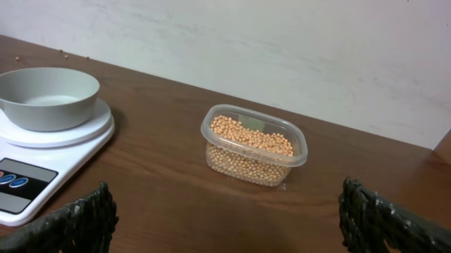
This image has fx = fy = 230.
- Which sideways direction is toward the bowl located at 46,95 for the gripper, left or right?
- left
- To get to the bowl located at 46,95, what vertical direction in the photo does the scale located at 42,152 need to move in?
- up
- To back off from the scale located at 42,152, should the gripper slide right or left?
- right
